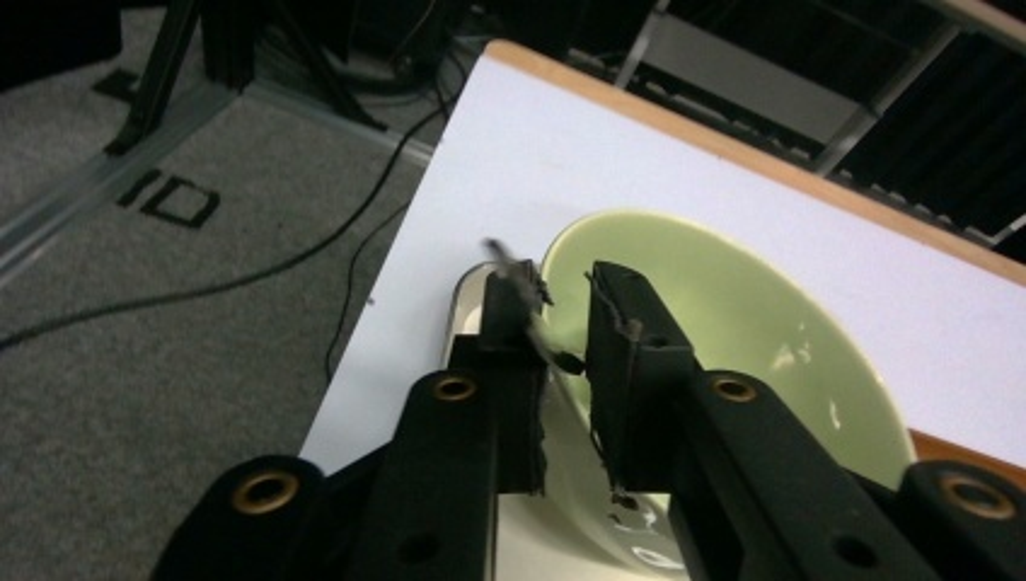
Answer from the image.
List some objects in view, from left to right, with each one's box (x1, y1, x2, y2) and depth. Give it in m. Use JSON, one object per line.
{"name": "silver metal object", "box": [0, 82, 237, 286], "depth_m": 0.932}
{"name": "silver metal object", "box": [244, 80, 433, 167], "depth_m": 1.303}
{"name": "black cable", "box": [361, 90, 431, 111], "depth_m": 1.419}
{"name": "silver metal object", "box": [615, 0, 670, 90], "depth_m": 1.551}
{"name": "silver metal object", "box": [815, 24, 958, 174], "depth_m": 1.623}

